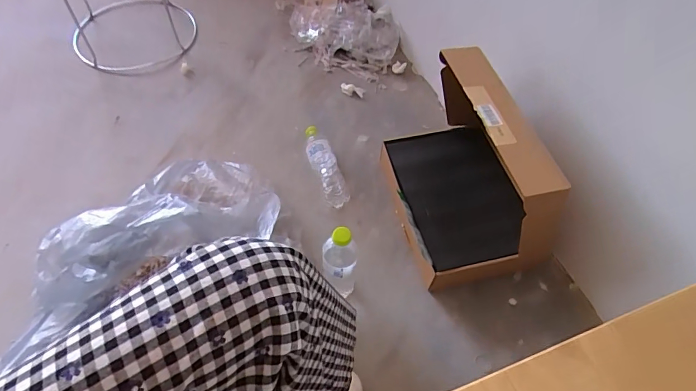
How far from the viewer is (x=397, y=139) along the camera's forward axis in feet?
3.216

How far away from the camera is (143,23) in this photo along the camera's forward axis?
4.215ft

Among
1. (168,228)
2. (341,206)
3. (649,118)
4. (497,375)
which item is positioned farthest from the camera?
(649,118)

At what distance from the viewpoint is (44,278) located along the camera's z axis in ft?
2.293

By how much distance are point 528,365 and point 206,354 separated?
229 millimetres

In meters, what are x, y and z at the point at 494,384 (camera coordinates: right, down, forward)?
(0.105, 0.135, 0.305)

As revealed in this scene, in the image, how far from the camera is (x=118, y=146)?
3.584ft

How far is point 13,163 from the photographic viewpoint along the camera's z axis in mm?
1050

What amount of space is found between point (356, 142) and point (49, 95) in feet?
2.839

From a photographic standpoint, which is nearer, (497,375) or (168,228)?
(497,375)

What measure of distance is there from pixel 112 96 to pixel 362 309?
890mm

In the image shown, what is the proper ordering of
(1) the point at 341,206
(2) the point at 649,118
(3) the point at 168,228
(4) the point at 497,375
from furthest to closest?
(2) the point at 649,118 > (1) the point at 341,206 > (3) the point at 168,228 > (4) the point at 497,375

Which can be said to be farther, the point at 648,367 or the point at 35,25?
the point at 35,25

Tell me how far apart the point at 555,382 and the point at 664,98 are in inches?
43.20

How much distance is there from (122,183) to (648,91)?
52.18 inches

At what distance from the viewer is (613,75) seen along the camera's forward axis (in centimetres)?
115.4

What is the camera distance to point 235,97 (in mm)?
1150

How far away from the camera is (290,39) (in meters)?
1.216

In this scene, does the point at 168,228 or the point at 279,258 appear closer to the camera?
the point at 279,258

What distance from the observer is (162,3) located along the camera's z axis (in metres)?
1.258

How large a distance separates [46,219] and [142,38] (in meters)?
0.628

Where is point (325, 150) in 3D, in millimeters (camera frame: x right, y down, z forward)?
(-52, -106, 1005)

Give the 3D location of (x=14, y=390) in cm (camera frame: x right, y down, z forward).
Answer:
(-20.3, 11.8, 26.0)
